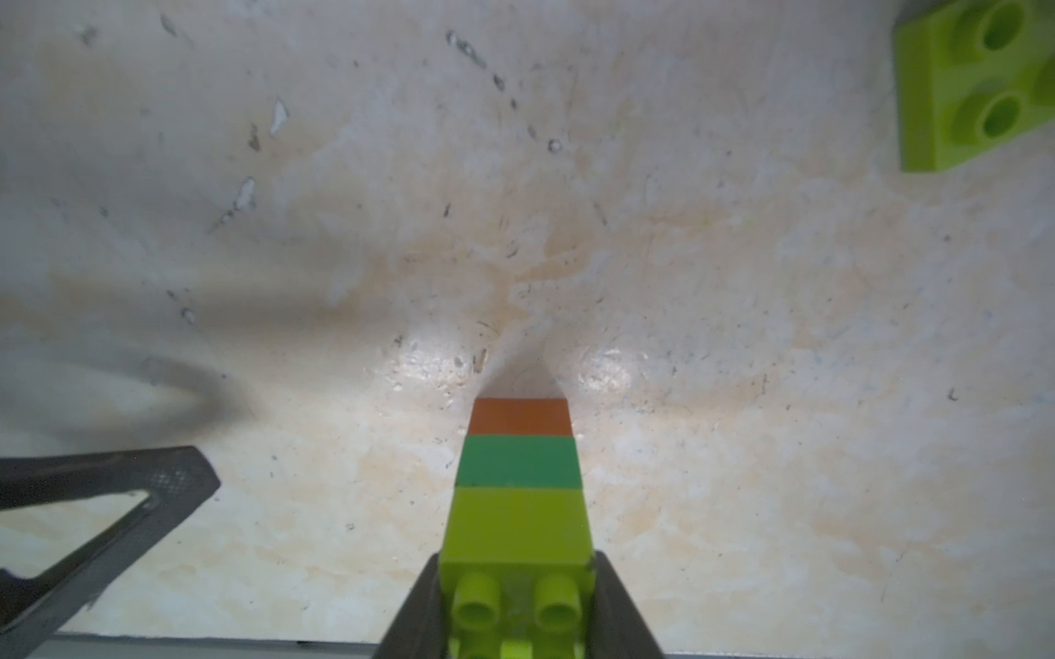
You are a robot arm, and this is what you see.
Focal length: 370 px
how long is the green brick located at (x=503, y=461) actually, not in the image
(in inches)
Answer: 1.1in.
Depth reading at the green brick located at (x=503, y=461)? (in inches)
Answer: 3.5in.
